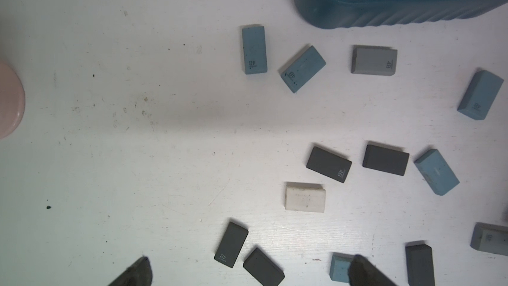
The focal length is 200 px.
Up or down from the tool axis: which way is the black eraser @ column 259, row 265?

Down

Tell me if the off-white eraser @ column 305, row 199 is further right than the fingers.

Yes

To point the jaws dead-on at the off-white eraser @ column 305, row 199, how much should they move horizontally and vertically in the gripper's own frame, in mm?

61 mm to the right and 58 mm down

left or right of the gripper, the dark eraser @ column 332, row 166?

Right

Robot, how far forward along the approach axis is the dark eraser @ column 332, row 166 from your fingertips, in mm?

132 mm

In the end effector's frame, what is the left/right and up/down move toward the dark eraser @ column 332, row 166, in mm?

91 mm to the right and 25 mm down

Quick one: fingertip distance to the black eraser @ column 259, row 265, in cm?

15.5 cm

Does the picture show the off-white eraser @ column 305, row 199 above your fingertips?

Yes

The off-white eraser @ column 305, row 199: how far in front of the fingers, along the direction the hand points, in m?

0.118 m

